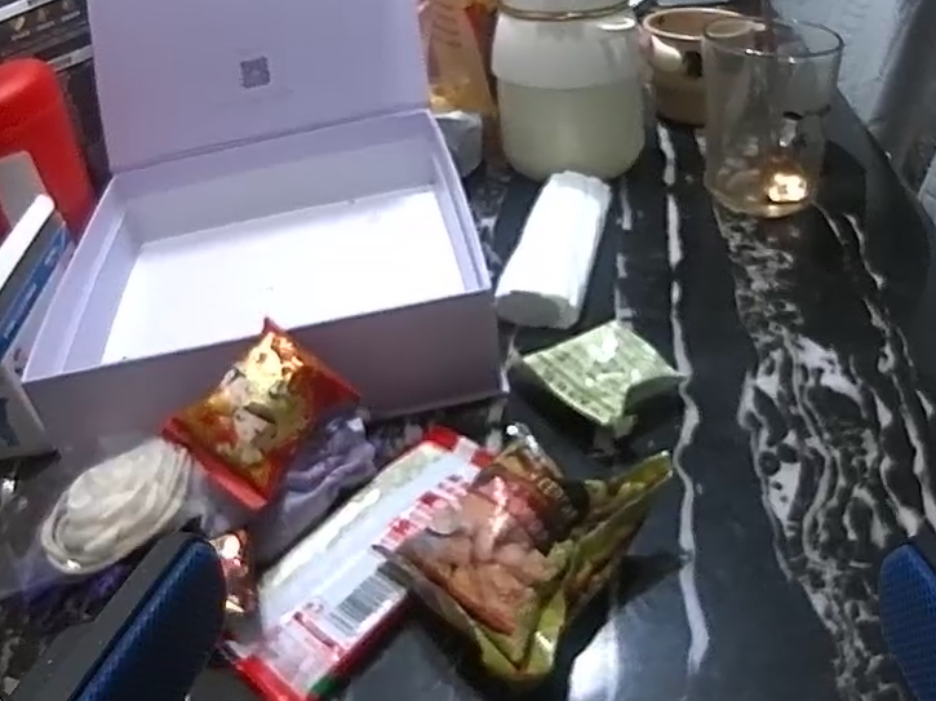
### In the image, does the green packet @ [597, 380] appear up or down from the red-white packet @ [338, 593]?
up

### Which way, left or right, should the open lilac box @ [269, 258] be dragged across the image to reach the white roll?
right

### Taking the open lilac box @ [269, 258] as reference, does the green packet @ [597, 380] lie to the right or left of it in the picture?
right

